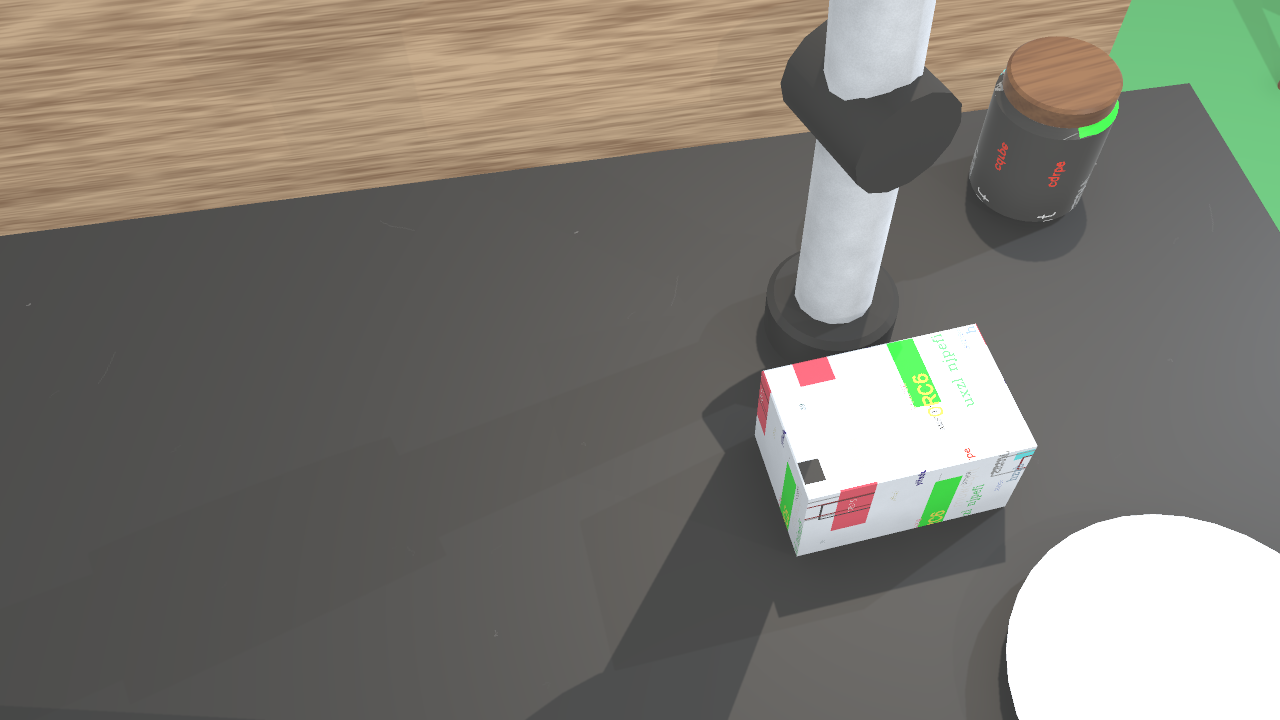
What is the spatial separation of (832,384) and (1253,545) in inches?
9.47

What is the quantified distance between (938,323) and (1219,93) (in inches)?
47.85

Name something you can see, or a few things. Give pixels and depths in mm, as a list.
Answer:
- box (890, 438): 583 mm

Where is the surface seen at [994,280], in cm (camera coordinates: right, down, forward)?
(22.8, -5.1, 72.6)

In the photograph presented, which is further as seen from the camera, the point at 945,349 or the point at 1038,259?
the point at 1038,259

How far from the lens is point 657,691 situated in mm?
585

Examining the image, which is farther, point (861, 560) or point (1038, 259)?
point (1038, 259)

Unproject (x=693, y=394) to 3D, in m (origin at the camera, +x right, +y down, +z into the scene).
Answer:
(0.032, 0.021, 0.685)

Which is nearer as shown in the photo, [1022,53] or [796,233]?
[1022,53]

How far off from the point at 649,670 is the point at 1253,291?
1.487 ft

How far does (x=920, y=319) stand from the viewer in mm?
711

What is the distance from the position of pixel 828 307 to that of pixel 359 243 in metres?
0.319

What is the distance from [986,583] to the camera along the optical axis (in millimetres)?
613

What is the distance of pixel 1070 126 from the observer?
2.220 ft

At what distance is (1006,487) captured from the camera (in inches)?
24.20

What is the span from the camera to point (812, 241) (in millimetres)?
622

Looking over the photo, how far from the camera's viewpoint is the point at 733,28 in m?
0.869

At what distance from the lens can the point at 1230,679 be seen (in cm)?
57.6
